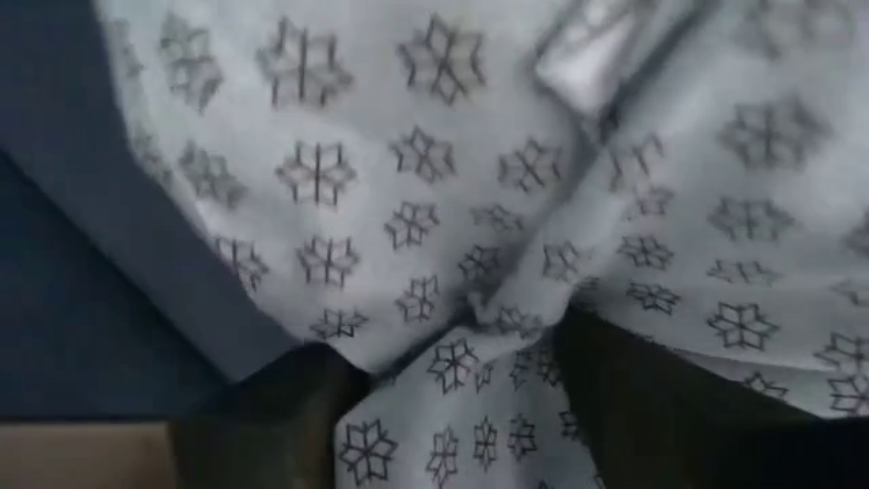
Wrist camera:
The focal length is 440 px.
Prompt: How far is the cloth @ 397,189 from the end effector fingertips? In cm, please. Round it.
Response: 4

